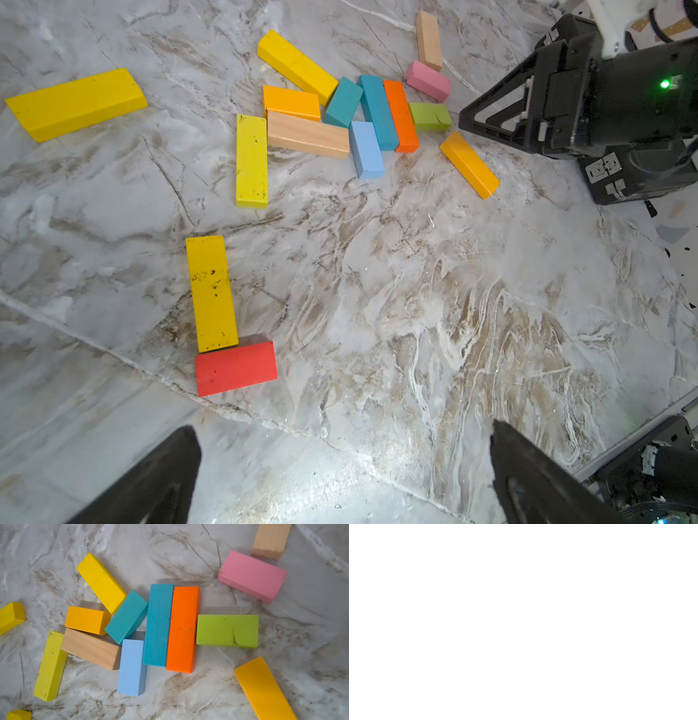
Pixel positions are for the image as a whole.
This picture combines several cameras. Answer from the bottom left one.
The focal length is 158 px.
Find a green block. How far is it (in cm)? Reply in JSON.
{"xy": [227, 631], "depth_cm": 15.9}
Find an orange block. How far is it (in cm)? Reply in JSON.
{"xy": [182, 629], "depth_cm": 17.2}
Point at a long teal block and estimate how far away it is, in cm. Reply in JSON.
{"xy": [158, 624], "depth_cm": 18.0}
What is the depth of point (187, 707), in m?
0.177
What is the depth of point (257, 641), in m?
0.151
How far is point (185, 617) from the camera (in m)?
0.172
